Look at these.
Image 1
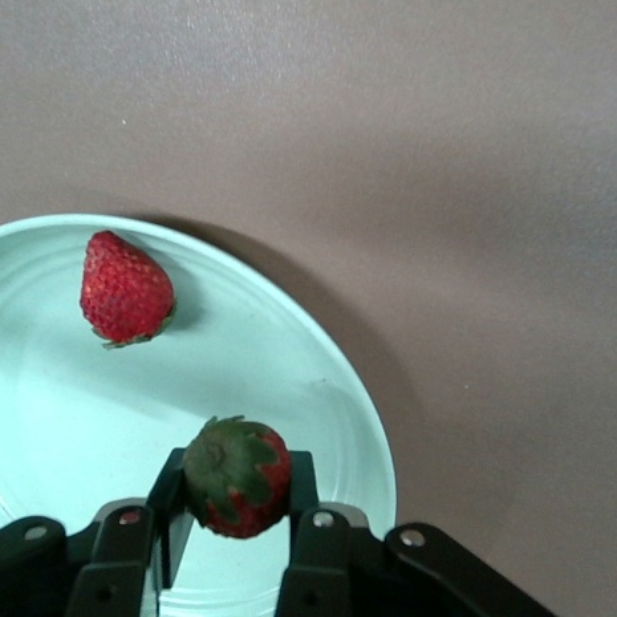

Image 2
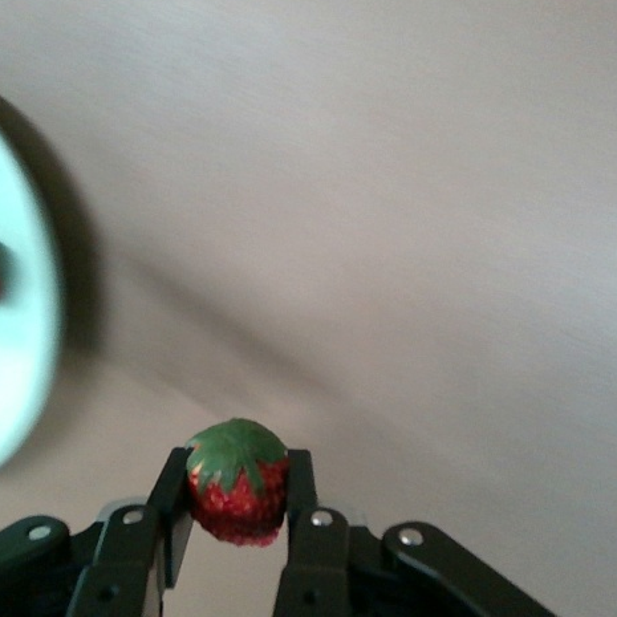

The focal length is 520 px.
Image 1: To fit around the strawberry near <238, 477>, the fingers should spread 29 millimeters.
